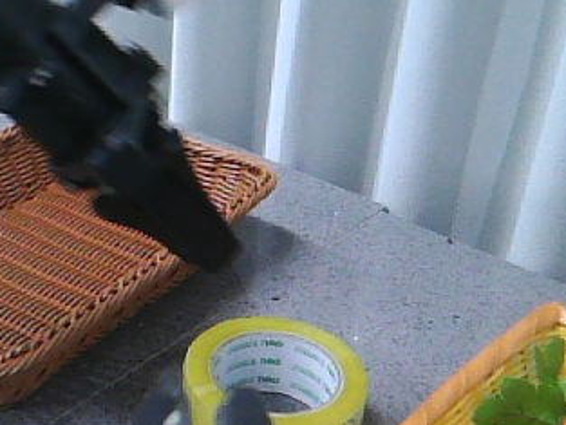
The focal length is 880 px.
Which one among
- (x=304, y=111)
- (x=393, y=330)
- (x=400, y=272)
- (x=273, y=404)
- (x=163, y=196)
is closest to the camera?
(x=163, y=196)

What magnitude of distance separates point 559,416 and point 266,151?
1.512ft

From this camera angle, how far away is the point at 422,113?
0.805m

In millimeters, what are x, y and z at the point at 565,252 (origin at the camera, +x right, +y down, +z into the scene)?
(234, 33, 773)

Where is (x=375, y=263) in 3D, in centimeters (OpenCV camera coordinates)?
(7.5, 4.2, 73.9)

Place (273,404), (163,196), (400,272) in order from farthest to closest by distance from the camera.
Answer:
1. (400,272)
2. (273,404)
3. (163,196)

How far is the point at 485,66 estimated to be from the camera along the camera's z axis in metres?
0.780

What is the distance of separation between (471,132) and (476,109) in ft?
0.074

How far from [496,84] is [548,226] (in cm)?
12.9

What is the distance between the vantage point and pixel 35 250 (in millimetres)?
686

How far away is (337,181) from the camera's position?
91.0cm

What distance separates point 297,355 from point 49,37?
27.8 cm

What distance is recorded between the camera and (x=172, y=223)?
41.7 centimetres

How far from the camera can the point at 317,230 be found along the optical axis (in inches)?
30.64

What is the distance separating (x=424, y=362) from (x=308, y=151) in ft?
1.057

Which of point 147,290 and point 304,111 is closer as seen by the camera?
point 147,290

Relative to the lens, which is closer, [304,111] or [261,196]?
[261,196]

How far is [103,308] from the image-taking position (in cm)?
53.9

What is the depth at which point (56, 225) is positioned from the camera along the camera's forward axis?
2.384 feet

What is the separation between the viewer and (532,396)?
0.533 meters

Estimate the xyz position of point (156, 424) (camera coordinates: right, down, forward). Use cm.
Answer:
(-1.4, 2.4, 9.9)

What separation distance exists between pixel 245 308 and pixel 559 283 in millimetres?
262

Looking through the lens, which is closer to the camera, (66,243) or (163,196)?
(163,196)
